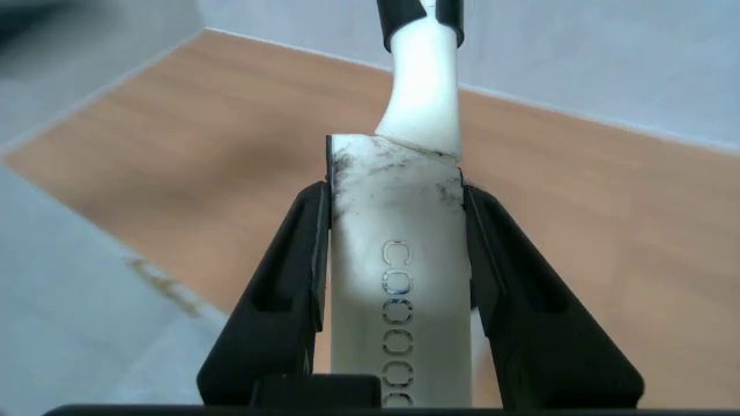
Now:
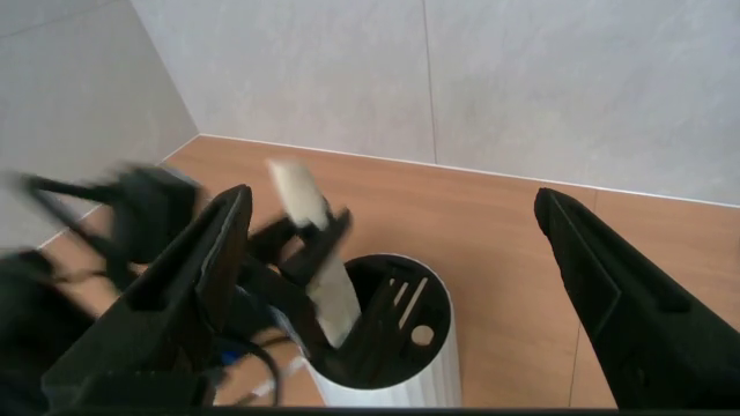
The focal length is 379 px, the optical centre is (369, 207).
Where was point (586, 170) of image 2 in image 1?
[649, 109]
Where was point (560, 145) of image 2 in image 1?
[626, 76]
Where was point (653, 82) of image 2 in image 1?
out of view
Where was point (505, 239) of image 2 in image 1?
[549, 176]
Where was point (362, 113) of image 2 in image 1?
hidden
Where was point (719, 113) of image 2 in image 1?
out of view
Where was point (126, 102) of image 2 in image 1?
out of view
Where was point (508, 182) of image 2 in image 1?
[555, 114]
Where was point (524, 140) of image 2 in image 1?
[585, 66]
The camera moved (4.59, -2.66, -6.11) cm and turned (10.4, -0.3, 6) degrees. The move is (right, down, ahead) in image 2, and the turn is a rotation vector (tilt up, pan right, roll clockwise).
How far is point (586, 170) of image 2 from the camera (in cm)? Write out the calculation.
Same point in image 1: (649, 109)
Lens distortion: small
Corrected for the turn = (649, 109) rotated by (-10.4, 0.3, -6) degrees = (634, 152)
Shift in x = 634 - 586 = 48 px
Pixels from centre = 634 - 369 = 265 px
Depth = (focal length · move right - pixels from centre · move ahead) / shift = (379 · 4.59 - 265 · (-6.11)) / 48 = (1739.61 - (-1619.15)) / 48 = 3358.76 / 48 = 70.0 cm
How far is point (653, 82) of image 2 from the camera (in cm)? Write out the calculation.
Same point in image 1: out of view, so can't triangulate
Depth ≈ 55.7 cm
